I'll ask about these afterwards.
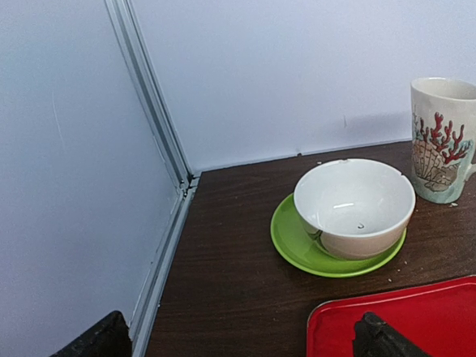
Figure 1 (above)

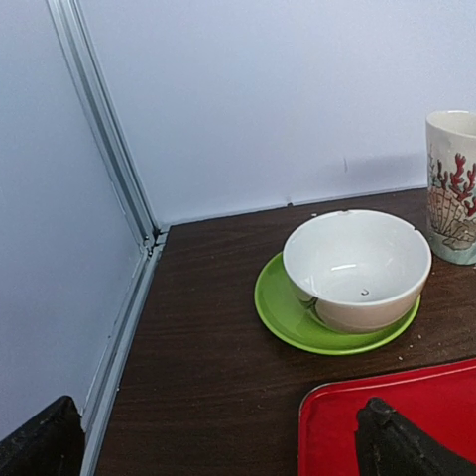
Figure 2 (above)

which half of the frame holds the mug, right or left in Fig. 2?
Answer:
Right.
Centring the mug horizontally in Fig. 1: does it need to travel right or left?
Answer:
Left.
